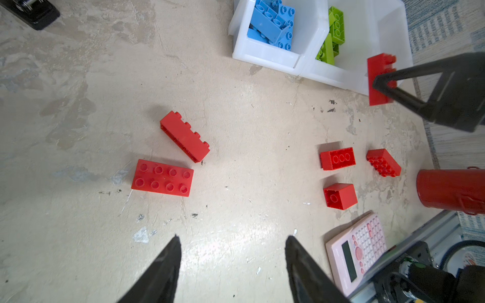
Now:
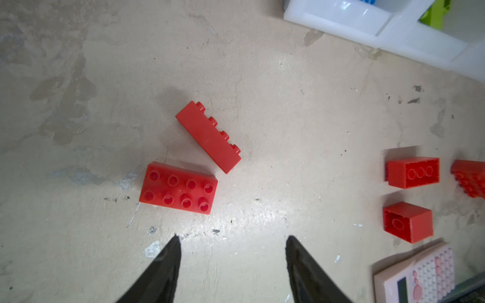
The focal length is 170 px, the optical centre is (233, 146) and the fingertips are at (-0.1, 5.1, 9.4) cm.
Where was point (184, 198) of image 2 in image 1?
[168, 183]
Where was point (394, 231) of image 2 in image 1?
[332, 205]
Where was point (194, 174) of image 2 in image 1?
[175, 166]
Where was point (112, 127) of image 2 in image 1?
[107, 135]
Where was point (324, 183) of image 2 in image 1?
[276, 171]
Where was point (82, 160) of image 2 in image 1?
[81, 161]
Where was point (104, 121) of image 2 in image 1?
[101, 130]
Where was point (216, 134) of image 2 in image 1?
[191, 133]
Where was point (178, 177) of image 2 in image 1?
[162, 167]
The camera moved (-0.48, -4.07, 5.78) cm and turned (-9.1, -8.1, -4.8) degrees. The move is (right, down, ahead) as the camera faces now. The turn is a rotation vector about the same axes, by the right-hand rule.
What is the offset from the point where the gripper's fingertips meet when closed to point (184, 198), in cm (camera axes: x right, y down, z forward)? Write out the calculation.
Match in image 1: (168, 183)
Lens distortion: small
With the camera's turn undone = (168, 183) rotated by (9.1, 8.1, 4.8) degrees = (194, 150)
Disparity in y = 150 - 198 = -48 px
Pixels from centre = 150 - 146 = 4 px
Depth = (focal length × move down - pixels from centre × move ahead) / disparity = (170 × (-4.07) - 4 × 5.78) / (-48) = (-691.9 - 23.12) / (-48) = -715.02 / (-48) = 14.9 cm
Right of the camera ≈ -4.2 cm
Down from the camera ≈ 4.3 cm
From the fingertips = (right, down, depth) - fingertips = (-4.2, 4.3, 14.9) - (-0.1, 5.1, 9.4) = (-4.1, -0.8, 5.5) cm
Between the fingers? no
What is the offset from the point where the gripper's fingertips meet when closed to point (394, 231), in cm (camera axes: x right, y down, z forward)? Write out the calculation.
Match in image 1: (332, 205)
Lens distortion: small
With the camera's turn undone = (332, 205) rotated by (9.1, 8.1, 4.8) degrees = (357, 190)
Disparity in y = 190 - 231 = -41 px
Pixels from centre = 190 - 146 = 44 px
Depth = (focal length × move down - pixels from centre × move ahead) / disparity = (170 × (-4.07) - 44 × 5.78) / (-41) = (-691.9 - 254.32) / (-41) = -946.22 / (-41) = 23.1 cm
Right of the camera ≈ 22.0 cm
Down from the camera ≈ 10.9 cm
From the fingertips = (right, down, depth) - fingertips = (22.0, 10.9, 23.1) - (-0.1, 5.1, 9.4) = (22.1, 5.8, 13.7) cm
Between the fingers? no
